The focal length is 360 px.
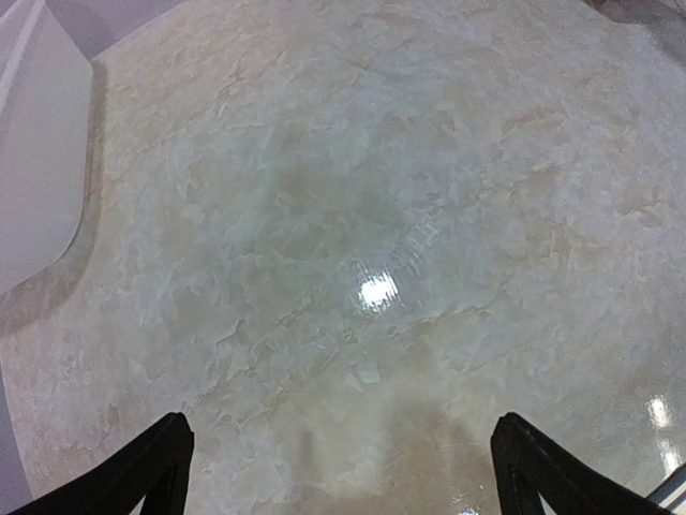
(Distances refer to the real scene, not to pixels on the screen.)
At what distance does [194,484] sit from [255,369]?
0.358ft

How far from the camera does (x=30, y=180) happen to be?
0.22 meters

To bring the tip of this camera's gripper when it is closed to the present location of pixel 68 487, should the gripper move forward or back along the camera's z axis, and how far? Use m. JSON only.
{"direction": "back", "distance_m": 0.043}

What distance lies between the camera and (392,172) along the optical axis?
0.27 meters

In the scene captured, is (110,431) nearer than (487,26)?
Yes

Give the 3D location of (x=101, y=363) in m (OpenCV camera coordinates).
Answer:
(-0.209, 0.097, 0.262)

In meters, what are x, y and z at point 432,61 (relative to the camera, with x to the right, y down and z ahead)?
(0.084, -0.174, 0.296)

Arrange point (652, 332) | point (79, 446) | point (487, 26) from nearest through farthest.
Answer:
point (652, 332) → point (79, 446) → point (487, 26)

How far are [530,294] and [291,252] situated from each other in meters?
0.17

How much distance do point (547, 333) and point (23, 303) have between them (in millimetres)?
498

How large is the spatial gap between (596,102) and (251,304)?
0.35 meters

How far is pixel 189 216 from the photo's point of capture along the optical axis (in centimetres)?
28.5

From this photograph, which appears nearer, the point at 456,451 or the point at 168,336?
the point at 456,451

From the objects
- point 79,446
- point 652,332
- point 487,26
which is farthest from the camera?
point 487,26

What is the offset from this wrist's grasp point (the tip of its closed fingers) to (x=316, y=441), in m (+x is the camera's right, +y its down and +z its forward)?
(-0.016, 0.076, 0.132)

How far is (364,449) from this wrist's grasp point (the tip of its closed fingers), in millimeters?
150

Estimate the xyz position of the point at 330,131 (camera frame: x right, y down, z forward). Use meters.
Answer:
(-0.008, -0.099, 0.288)

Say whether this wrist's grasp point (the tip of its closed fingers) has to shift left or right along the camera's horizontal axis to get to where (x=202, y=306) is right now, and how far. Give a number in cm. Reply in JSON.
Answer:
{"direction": "left", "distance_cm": 10.6}

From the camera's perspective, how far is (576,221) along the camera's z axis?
9.42 inches

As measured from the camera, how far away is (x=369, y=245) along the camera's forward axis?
0.26m

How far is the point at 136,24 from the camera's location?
392 mm

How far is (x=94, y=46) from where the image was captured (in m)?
0.39

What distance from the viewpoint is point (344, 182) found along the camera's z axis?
273 millimetres

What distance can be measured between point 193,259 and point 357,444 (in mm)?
185

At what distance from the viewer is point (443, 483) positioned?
205 mm

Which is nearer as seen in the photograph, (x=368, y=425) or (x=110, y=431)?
(x=368, y=425)

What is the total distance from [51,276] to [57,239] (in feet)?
0.17
